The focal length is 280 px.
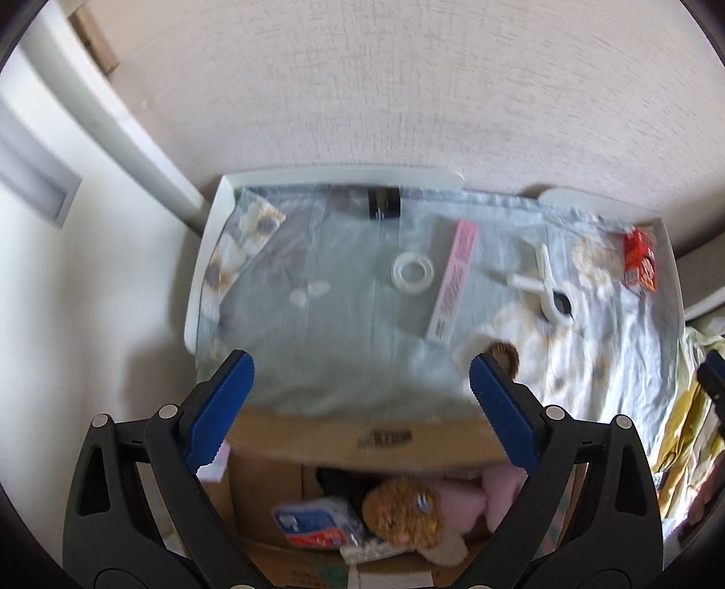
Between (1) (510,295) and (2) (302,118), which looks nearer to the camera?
(2) (302,118)

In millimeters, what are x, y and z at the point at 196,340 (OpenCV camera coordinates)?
(-182, 50, 267)

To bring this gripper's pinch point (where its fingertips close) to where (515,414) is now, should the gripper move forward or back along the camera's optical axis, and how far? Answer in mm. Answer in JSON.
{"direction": "back", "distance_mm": 59}

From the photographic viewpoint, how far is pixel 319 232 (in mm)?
286

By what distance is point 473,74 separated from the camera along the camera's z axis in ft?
0.43

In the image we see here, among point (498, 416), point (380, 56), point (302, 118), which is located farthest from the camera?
point (302, 118)

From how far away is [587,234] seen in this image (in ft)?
0.87

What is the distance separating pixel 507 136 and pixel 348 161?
0.15 meters

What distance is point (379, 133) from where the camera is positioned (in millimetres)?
208

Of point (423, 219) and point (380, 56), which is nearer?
point (380, 56)

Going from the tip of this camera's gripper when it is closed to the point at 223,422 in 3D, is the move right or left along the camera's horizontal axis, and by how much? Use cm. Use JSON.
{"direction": "left", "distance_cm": 4.6}

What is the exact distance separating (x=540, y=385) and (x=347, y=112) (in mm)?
314

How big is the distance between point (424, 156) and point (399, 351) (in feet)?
0.61

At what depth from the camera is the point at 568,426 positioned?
60 mm

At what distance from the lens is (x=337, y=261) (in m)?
0.28

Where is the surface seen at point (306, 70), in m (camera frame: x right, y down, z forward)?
(-0.039, -0.157, 0.145)

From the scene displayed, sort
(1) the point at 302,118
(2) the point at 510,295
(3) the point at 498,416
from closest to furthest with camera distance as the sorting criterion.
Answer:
(3) the point at 498,416, (1) the point at 302,118, (2) the point at 510,295

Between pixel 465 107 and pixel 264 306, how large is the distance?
25.9 centimetres

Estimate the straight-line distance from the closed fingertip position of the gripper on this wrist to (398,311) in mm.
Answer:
149

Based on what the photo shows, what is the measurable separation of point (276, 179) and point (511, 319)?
11.31 inches

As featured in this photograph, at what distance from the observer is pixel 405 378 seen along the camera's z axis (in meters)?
0.25

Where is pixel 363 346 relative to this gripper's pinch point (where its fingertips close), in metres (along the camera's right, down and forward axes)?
(0.002, 0.015, 0.137)

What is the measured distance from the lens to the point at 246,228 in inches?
11.17

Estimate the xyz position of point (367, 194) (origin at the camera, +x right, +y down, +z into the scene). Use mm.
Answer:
(7, -109, 286)

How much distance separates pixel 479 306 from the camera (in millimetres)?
265

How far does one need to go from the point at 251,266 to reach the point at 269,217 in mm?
57
